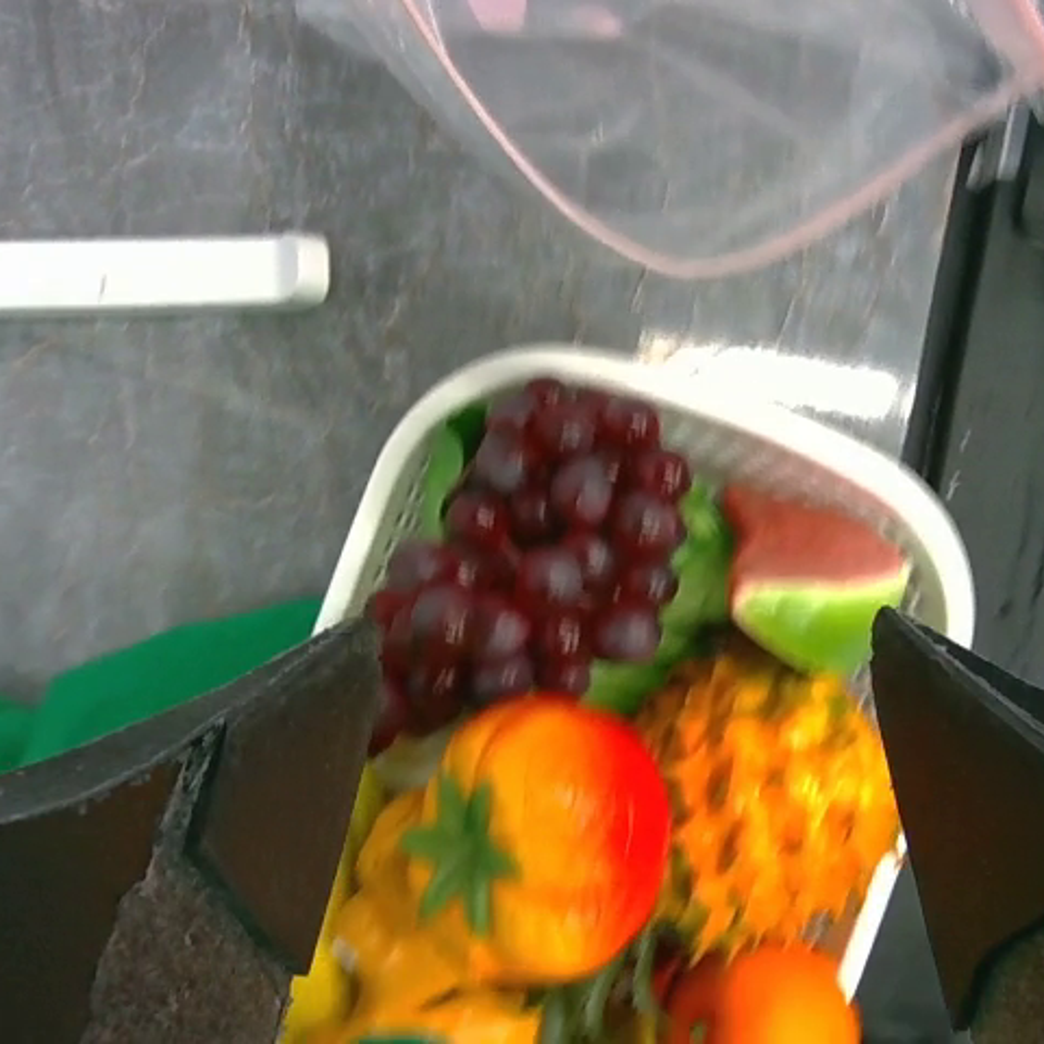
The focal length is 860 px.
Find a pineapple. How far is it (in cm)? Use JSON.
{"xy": [773, 760], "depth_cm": 27.3}
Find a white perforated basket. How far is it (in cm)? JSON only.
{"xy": [734, 436], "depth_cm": 33.6}
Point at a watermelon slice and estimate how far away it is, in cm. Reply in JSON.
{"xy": [816, 575], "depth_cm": 27.6}
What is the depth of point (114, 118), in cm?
38.8
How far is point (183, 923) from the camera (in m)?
0.084
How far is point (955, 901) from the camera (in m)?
0.110
